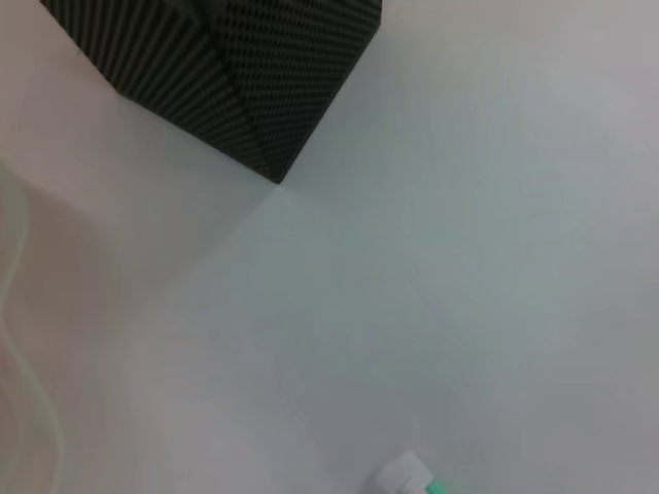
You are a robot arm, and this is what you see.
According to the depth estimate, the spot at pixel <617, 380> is 19.9 cm from the camera.
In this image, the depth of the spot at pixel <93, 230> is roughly 21.8 cm.
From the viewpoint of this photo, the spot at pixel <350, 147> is 21.9 cm away.
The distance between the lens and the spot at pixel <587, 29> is 22.3 cm.
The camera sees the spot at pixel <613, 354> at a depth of 20.0 cm.
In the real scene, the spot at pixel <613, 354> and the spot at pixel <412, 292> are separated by 6.5 cm, point to point.
